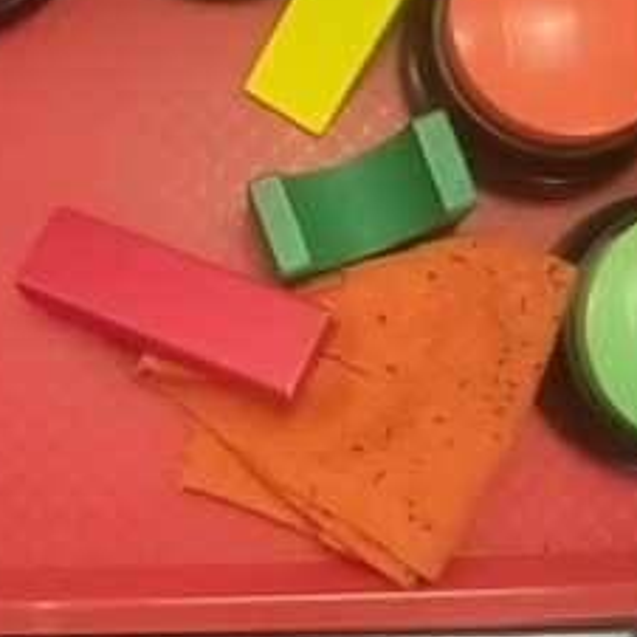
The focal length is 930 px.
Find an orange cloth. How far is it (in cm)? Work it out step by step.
Location: (390, 421)
Edge pixels: (276, 519), (395, 254)
Size in the image = sqrt((395 - 276)^2 + (519 - 254)^2) = 290 px
Real size: about 8.6 cm
Distance from the camera = focal length * real size / size in the image = 930 * 8.6 / 290 = 27.6 cm
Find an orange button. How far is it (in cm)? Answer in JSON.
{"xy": [559, 26], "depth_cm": 25.6}
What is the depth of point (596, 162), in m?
0.272
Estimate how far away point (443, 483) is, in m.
0.273
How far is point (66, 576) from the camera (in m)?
0.284
